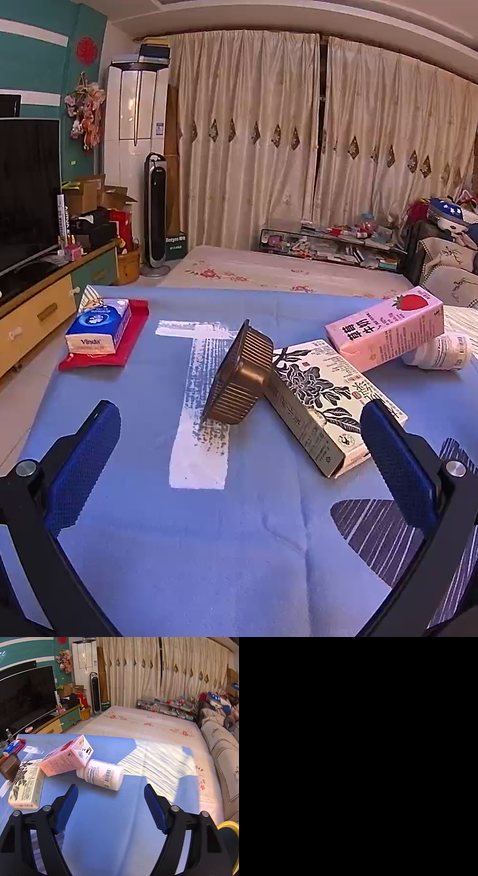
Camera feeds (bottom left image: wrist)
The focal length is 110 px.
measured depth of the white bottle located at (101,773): 0.189 meters
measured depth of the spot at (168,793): 0.195 meters
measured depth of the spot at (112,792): 0.204 meters
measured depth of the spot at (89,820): 0.163 meters
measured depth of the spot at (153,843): 0.133 meters
